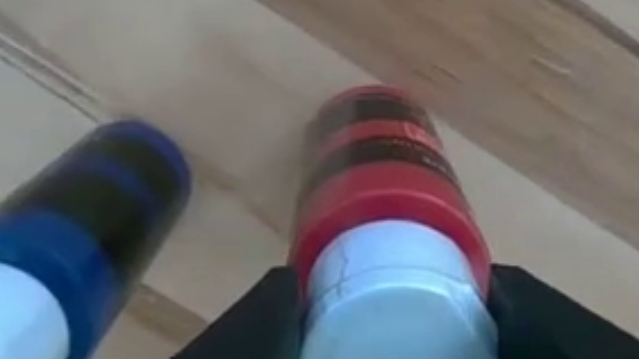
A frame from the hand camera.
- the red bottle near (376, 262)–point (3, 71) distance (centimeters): 14
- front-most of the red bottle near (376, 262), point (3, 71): red bottle near (376, 262)
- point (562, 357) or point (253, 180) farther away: point (253, 180)
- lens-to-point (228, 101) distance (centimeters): 19
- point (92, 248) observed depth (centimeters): 14
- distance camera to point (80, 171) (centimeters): 16
